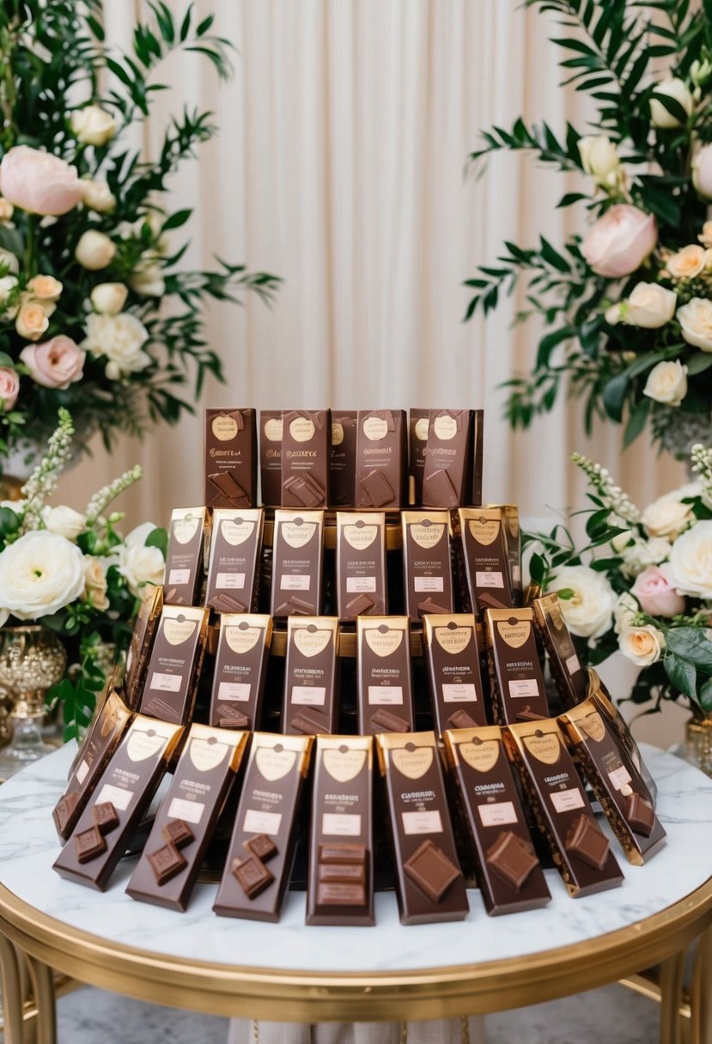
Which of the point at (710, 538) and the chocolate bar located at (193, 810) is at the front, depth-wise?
chocolate bar located at (193, 810)
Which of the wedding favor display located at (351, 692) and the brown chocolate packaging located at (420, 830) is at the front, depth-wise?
brown chocolate packaging
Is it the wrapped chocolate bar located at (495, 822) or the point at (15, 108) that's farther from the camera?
point at (15, 108)
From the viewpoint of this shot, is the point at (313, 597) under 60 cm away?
no
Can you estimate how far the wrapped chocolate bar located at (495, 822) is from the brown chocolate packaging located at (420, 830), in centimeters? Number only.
6.8
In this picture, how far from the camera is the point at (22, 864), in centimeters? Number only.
125.3
